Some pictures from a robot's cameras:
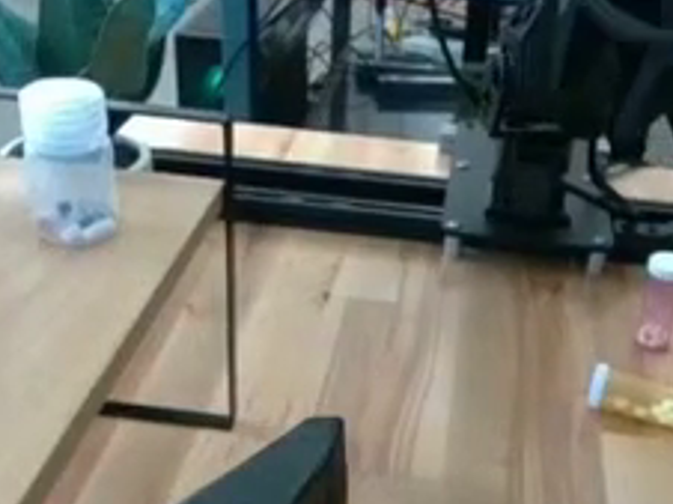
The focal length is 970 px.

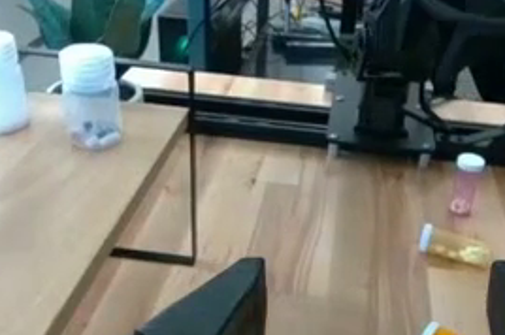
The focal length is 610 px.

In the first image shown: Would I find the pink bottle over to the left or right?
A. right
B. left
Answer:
A
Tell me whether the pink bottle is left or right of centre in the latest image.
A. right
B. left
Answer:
A
